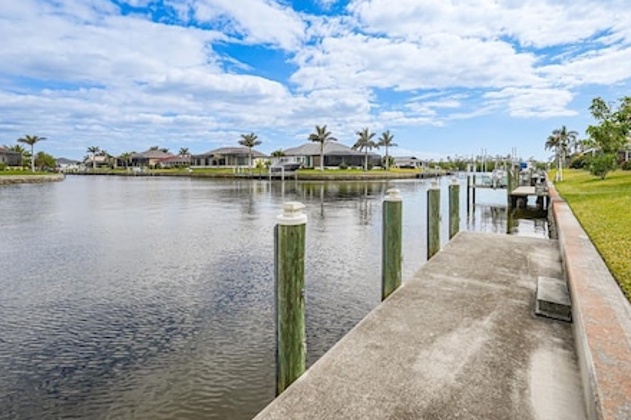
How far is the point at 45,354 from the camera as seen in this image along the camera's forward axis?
228 inches

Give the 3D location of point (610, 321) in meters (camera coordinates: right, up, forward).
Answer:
(2.64, -0.99, 3.62)

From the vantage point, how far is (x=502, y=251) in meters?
8.07

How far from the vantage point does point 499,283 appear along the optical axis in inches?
240

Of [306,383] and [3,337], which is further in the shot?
[3,337]

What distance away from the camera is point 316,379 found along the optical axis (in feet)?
12.0

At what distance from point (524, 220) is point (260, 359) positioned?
17389mm

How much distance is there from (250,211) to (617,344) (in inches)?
740

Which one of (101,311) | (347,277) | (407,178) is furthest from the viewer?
(407,178)

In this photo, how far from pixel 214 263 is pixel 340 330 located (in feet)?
16.4

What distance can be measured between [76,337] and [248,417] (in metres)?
3.48

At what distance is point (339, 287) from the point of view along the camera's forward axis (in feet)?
27.7

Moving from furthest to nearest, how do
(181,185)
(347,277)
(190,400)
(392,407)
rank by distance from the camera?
(181,185) → (347,277) → (190,400) → (392,407)

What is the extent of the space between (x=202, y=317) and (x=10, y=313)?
136 inches

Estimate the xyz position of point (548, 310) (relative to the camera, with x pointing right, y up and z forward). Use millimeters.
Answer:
(2779, -1179, 4819)

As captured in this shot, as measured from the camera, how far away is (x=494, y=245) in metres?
8.56

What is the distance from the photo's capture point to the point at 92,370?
5387 mm

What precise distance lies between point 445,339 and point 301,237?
1.87m

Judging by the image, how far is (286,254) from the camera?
157 inches

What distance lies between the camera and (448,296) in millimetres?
5614

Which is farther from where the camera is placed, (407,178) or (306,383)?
(407,178)

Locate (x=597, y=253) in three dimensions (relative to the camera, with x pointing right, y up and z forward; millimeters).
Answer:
(4515, -669, 6391)
